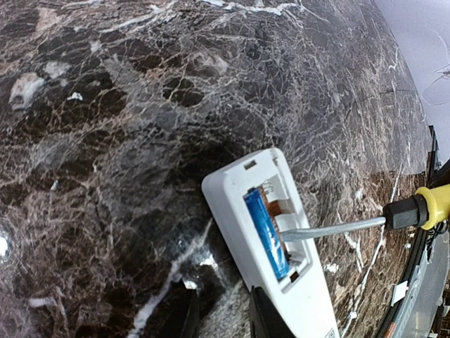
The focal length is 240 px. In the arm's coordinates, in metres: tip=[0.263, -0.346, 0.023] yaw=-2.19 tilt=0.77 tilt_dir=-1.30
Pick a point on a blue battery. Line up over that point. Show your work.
Blue battery: at (261, 218)
Spot straight below the gripper: (212, 291)
Offset right in the image ≈ 0.011 m
Offset up in the image ≈ 0.034 m
Image right, in the arm's axes = (cos(yaw), sin(yaw)) = (cos(-2.19), sin(-2.19)) = (-0.580, -0.814)
Image up, in the arm's axes = (-sin(yaw), cos(yaw)) = (0.814, -0.580)
Move = offset right × image right + offset up × image up = 0.011 × (-0.580, -0.814) + 0.034 × (0.814, -0.580) = (0.021, -0.029) m
Target = tip + move = (0.263, -0.346) + (0.021, -0.029) = (0.284, -0.375) m
Distance to move = √(0.021² + (-0.029)²) = 0.036 m
Lined up before moving (within 0.02 m)? 0.036 ≥ 0.02, so no
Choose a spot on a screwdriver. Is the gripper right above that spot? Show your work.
Screwdriver: at (425, 209)
Spot straight below the gripper: (212, 291)
Offset right in the image ≈ 0.061 m
Offset up in the image ≈ 0.034 m
Image right, in the arm's axes = (cos(yaw), sin(yaw)) = (cos(-2.19), sin(-2.19)) = (-0.580, -0.814)
Image up, in the arm's axes = (-sin(yaw), cos(yaw)) = (0.814, -0.580)
Move = offset right × image right + offset up × image up = 0.061 × (-0.580, -0.814) + 0.034 × (0.814, -0.580) = (-0.008, -0.069) m
Target = tip + move = (0.263, -0.346) + (-0.008, -0.069) = (0.255, -0.415) m
Distance to move = √((-0.008)² + (-0.069)²) = 0.069 m
Lined up (within 0.02 m)? 0.069 ≥ 0.02, so no
